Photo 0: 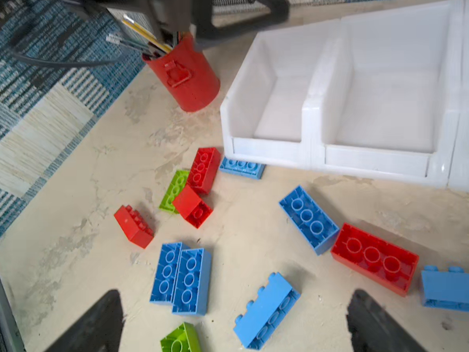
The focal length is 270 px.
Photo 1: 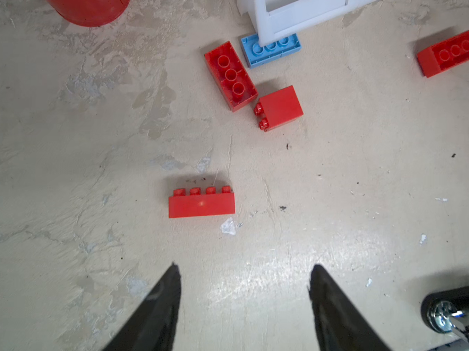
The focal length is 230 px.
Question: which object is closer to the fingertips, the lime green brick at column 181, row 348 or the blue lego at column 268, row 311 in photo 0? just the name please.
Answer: The blue lego

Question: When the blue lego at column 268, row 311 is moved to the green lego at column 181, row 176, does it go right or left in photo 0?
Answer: Left

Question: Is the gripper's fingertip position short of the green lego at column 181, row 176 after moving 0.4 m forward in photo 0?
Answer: No

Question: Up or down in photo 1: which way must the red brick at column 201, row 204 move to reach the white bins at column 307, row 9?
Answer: Up

